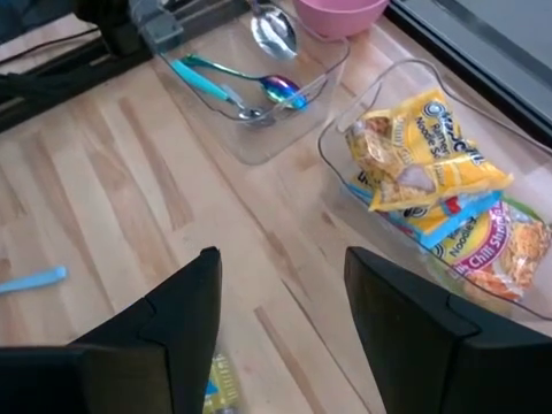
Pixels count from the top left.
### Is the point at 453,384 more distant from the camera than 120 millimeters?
no

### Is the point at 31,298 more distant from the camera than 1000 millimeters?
no

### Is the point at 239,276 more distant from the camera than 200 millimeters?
yes

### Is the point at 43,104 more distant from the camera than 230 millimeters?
yes

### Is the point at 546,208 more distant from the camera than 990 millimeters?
no

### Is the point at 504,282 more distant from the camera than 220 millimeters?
yes

